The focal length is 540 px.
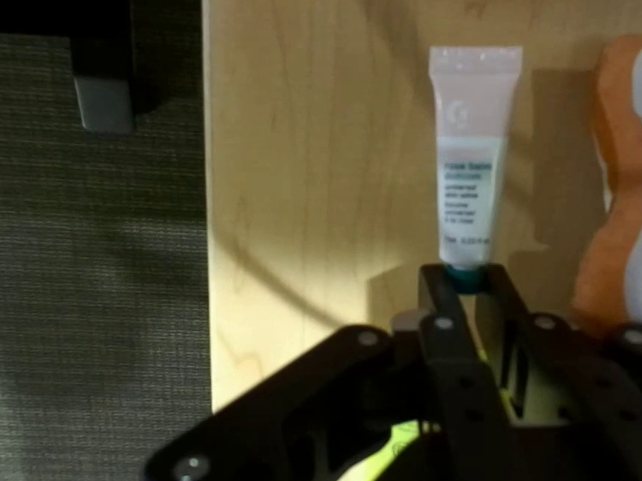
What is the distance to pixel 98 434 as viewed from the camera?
46.12 inches

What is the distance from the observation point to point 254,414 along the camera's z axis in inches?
3.79

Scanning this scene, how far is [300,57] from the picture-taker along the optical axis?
17.5 cm

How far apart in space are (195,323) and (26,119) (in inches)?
18.06

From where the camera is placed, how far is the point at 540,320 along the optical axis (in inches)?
5.03

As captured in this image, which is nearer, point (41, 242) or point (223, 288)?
point (223, 288)

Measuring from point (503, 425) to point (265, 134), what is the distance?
0.128m

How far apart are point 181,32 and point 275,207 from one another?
81.8cm

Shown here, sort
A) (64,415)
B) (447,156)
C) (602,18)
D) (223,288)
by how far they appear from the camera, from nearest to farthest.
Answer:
1. (447,156)
2. (602,18)
3. (223,288)
4. (64,415)

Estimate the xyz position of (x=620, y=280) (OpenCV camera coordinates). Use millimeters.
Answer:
(73, 10, 127)

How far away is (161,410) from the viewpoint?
1151 mm

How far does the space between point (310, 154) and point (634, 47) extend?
103 mm

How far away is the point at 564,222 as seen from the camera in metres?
0.189

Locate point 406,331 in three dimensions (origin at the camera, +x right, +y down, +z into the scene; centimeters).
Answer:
(2.1, 2.2, 13.0)

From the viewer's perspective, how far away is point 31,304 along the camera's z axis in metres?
1.078

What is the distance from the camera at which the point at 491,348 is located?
15.2cm

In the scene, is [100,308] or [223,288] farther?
[100,308]
